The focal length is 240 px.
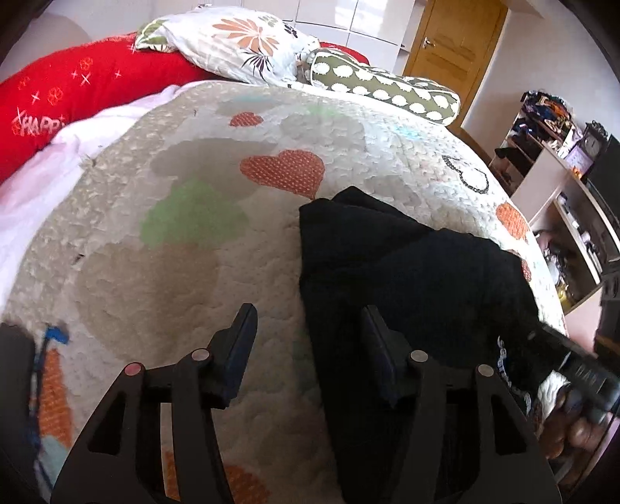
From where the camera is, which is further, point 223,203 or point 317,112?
point 317,112

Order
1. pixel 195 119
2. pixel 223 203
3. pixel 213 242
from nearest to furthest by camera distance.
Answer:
1. pixel 213 242
2. pixel 223 203
3. pixel 195 119

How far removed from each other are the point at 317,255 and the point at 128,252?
15.1cm

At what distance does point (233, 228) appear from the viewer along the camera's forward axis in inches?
7.29

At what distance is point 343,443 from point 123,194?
279mm

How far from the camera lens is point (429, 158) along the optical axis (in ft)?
1.071

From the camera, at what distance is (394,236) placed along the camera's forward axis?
152mm

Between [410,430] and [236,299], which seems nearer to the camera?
[410,430]

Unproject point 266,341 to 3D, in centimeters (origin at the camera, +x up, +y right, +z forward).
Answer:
(-5.3, -2.5, 13.7)

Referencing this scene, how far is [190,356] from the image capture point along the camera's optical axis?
7.4 cm

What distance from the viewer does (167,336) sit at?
125mm

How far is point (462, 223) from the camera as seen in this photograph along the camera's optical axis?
240 mm

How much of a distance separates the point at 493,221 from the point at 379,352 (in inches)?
11.91

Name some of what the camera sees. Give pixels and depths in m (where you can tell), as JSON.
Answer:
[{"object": "green spotted bolster", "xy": [387, 89], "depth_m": 0.447}, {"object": "wooden door", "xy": [453, 50]}, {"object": "black pants", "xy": [411, 287], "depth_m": 0.132}, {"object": "floral pillow", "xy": [239, 43]}, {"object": "heart-patterned quilt", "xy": [186, 248], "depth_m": 0.166}, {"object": "red bolster", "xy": [69, 93]}]

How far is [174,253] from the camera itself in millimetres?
162

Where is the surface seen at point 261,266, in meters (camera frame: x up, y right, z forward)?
(-0.009, -0.033, 0.168)

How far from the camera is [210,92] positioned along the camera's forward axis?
1.196 feet

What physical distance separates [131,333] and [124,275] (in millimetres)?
47
